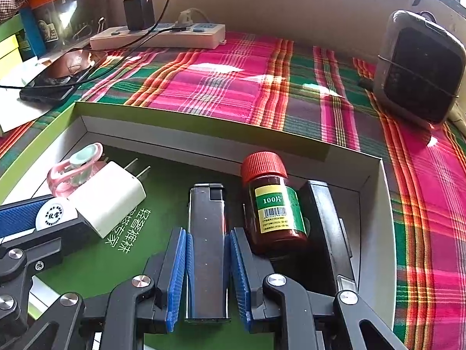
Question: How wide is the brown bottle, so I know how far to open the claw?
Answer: My estimate is 2.8 centimetres.

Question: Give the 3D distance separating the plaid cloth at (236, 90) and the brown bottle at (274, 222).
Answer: Roughly 17.7 centimetres.

